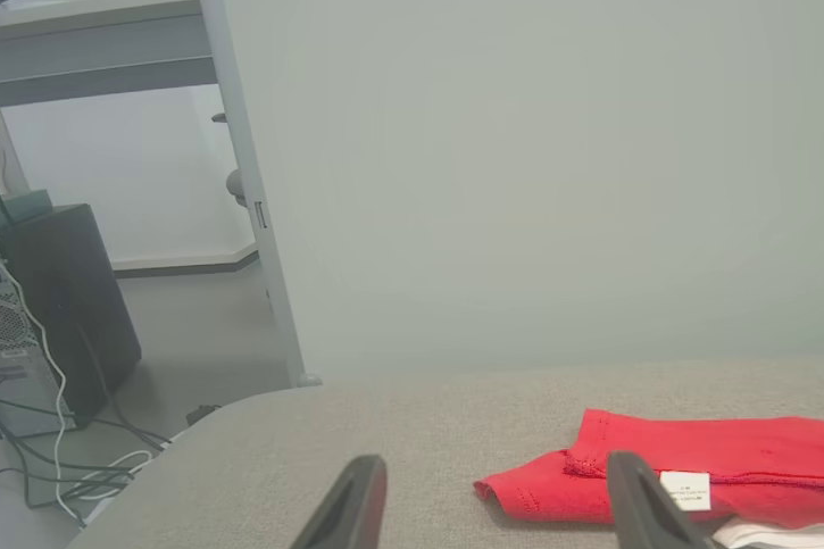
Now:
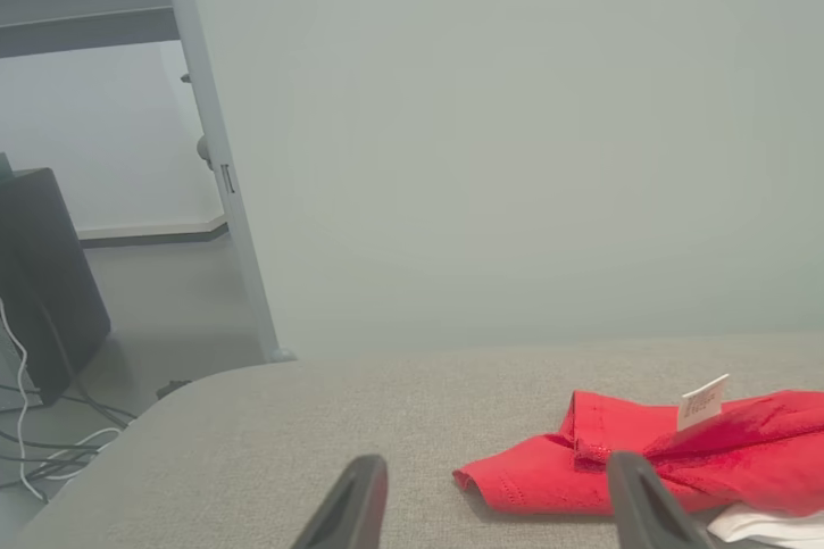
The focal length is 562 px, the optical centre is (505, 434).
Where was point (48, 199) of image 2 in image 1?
[85, 232]
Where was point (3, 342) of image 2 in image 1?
[43, 368]
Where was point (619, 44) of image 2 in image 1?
[630, 86]
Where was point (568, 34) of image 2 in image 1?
[581, 78]
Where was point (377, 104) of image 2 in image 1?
[402, 144]
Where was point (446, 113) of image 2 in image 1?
[466, 152]
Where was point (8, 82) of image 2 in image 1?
[48, 122]
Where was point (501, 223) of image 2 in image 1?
[518, 254]
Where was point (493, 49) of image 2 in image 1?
[511, 93]
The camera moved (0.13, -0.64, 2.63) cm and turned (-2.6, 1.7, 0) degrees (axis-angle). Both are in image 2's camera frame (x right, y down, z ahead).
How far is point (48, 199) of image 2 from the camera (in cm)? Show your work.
Match in image 1: (85, 232)
Lens distortion: too large to triangulate
Estimated depth ~ 135.9 cm
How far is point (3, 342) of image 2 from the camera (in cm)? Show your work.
Match in image 1: (43, 368)
Lens distortion: too large to triangulate
Estimated depth ~ 114.6 cm
